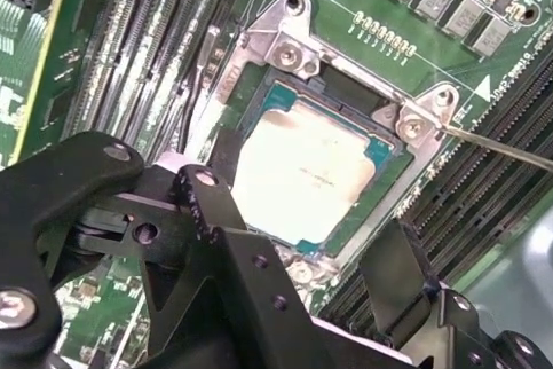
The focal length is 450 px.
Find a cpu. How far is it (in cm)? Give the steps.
Location: (301, 175)
Edges: (245, 141), (356, 203)
Apparent size = sqrt((356 - 245)**2 + (203 - 141)**2) = 127 px
Actual size ~ 4.5 cm
Depth = focal length * actual size / apparent size = 450 * 4.5 / 127 = 15.9 cm
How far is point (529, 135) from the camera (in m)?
0.152
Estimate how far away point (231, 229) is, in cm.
8.9
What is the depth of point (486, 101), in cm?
14.8
